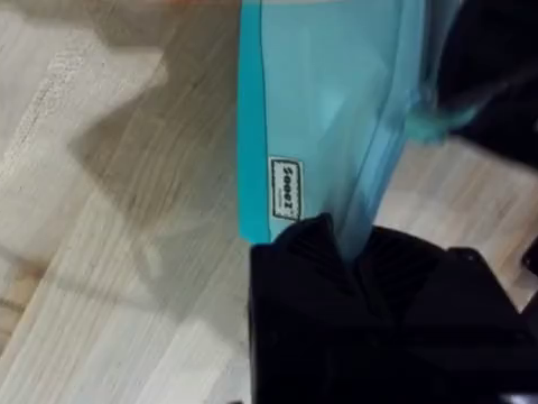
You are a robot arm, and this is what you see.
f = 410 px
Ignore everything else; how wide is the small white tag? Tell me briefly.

Somewhere near 0.6 in.

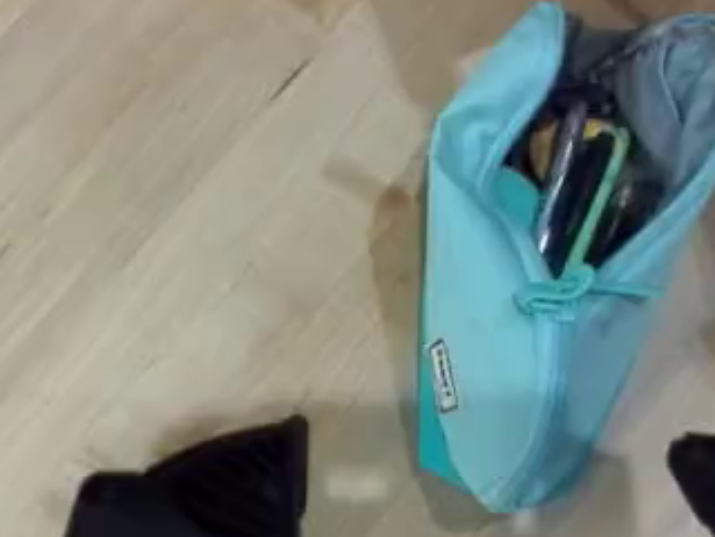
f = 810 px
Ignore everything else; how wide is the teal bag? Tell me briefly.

Somewhere near 4.3 in.

